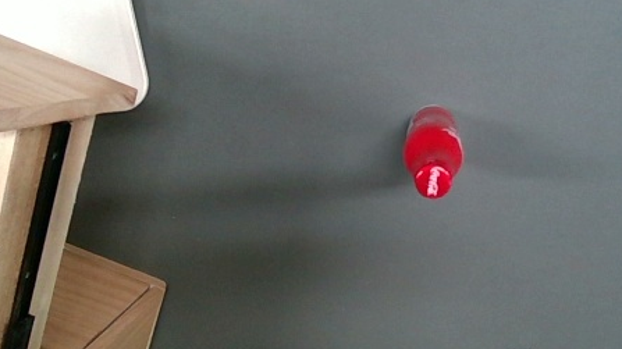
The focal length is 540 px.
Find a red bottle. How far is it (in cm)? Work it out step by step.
Location: (433, 149)
Edges: (404, 152), (462, 152)
Size in pixels = 462 - 404 = 58 px
Actual size ~ 4.9 cm
Depth = focal length * actual size / size in pixels = 540 * 4.9 / 58 = 45.6 cm
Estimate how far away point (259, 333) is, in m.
0.669
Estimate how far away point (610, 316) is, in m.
0.624
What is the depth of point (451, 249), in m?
0.615
